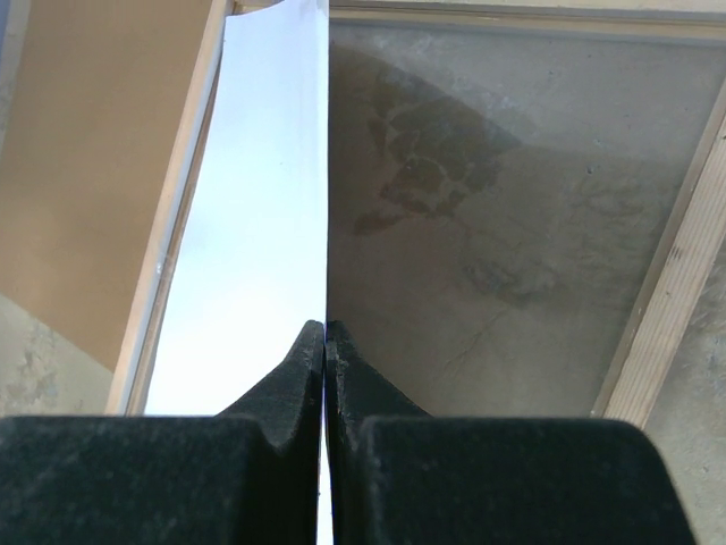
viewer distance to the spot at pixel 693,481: 0.216 m
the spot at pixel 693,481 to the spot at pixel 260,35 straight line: 0.351 m
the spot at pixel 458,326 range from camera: 0.269 m
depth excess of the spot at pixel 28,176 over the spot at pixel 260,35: 0.159 m
